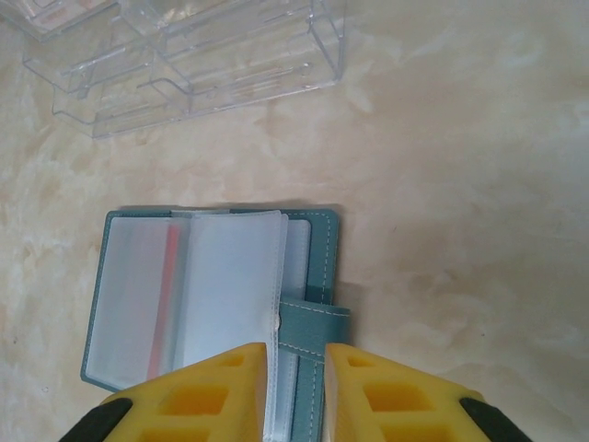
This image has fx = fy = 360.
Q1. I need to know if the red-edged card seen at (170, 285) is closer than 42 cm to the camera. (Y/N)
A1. Y

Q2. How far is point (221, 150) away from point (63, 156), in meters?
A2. 0.168

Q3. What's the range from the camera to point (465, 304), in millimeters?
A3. 129

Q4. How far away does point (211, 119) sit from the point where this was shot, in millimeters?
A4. 211

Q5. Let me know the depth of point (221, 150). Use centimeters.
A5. 20.2

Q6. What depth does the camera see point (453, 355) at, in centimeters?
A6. 12.8

